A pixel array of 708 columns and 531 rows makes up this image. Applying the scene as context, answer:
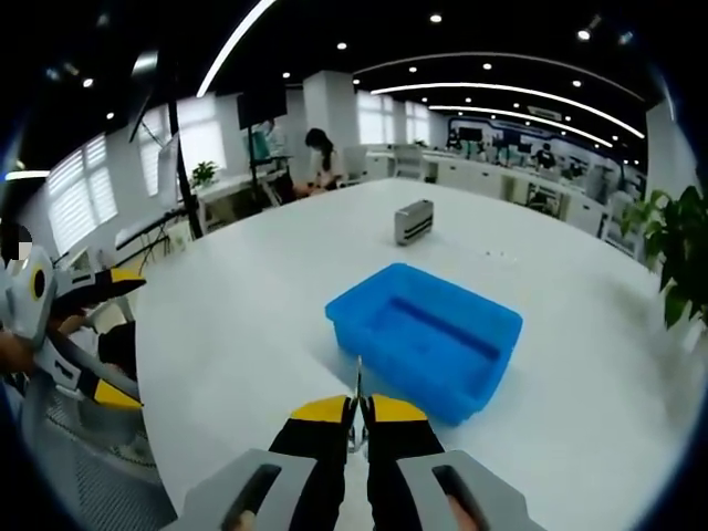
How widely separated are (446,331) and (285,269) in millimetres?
281

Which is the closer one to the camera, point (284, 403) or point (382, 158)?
point (284, 403)

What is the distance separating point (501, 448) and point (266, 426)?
0.209 meters

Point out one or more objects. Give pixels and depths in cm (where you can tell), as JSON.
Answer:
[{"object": "white worktop", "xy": [243, 321], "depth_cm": 28.9}, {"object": "container", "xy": [426, 337], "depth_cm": 25.0}, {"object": "thin tweezers", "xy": [357, 378]}]

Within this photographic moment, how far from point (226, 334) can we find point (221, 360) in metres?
0.043

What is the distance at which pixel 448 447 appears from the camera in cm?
14.7

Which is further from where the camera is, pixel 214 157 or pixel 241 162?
pixel 241 162

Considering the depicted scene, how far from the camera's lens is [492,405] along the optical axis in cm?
17.1

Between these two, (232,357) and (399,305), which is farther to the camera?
(399,305)

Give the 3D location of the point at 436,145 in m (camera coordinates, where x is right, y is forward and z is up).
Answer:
(2.268, 5.584, 3.966)

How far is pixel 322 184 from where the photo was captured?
2.163 meters

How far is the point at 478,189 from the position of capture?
2168 millimetres

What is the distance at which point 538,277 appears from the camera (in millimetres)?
334

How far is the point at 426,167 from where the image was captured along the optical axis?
2602 mm

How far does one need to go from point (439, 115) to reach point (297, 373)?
7.405 metres

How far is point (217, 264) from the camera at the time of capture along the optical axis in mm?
433

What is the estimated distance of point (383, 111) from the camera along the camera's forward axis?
4658 mm

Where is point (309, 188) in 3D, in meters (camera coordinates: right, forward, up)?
(-0.481, 2.182, 0.958)
